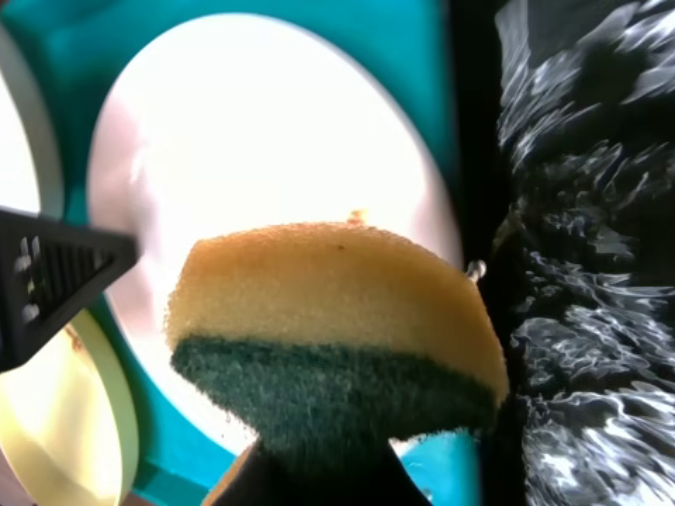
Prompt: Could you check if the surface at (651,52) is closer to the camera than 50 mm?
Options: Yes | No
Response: No

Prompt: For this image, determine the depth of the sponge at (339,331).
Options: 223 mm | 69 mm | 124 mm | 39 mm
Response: 69 mm

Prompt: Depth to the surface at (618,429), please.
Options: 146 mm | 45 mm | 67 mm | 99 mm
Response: 146 mm

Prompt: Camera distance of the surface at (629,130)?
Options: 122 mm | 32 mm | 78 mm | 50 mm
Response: 122 mm

